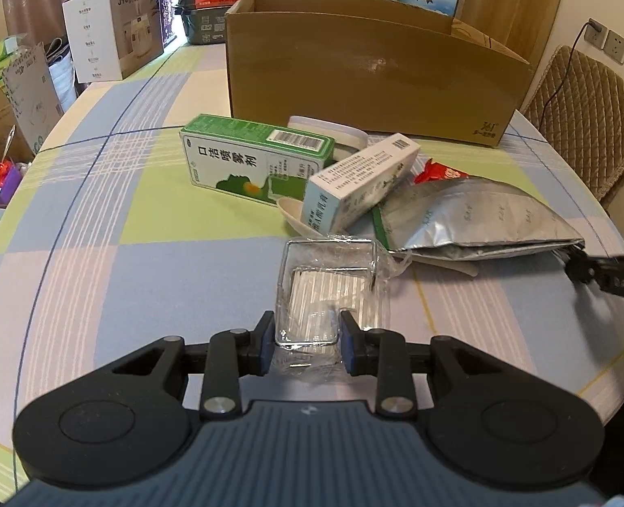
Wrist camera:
Q1. Guess how far the white carton at (355,182) is from the lens. Report lengths in m. Number only.
A1. 0.184

Q2. Has the green carton at (250,161) got more than 0.4 meters of space between it and the camera?
A2. no

Q3. please estimate depth for the checked cloth at (112,271)
Report lengths in m. Number only.
A3. 0.187

Q4. If you measured straight from the foil pouch at (477,218) to the checked cloth at (112,271) with a ruler, what would you get in m? Number only.
A4. 0.261

Q5. Work out how far the white jar at (327,133) is from the spoon at (292,214). Report lengths in m. Number only.
A5. 0.068

Q6. Tell me if the open cardboard box at (376,80) is beyond 0.12 meters from the camera.
A6. yes

Q7. From the camera, how far is the foil pouch at (477,218) in m? Number only.
A7. 0.184

Q8. For the log: distance between the green carton at (250,161) and the open cardboard box at (376,80) in m? Number only.
A8. 0.158

